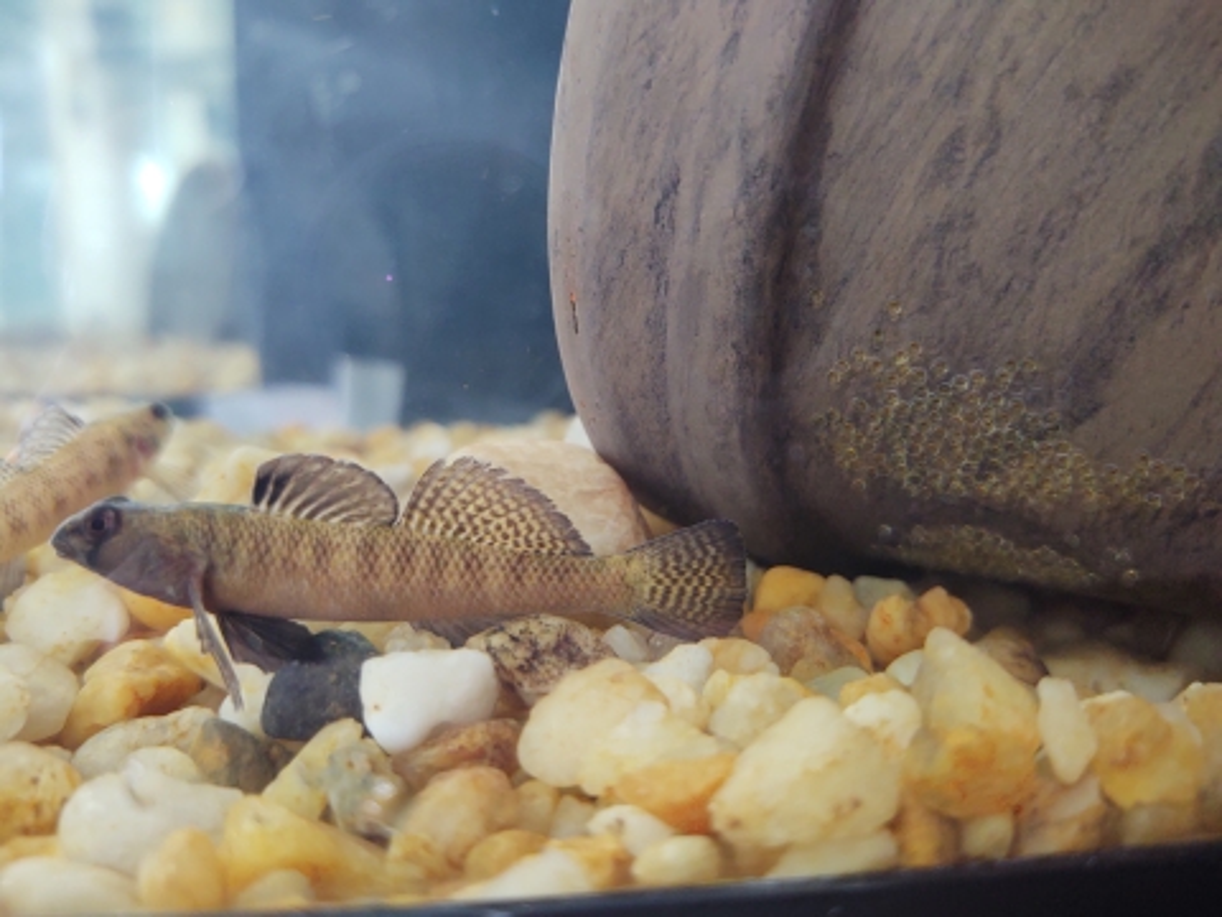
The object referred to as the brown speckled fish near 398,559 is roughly 3 inches long.
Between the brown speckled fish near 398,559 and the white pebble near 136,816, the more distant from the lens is the brown speckled fish.
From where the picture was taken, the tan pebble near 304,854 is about 4 inches away.
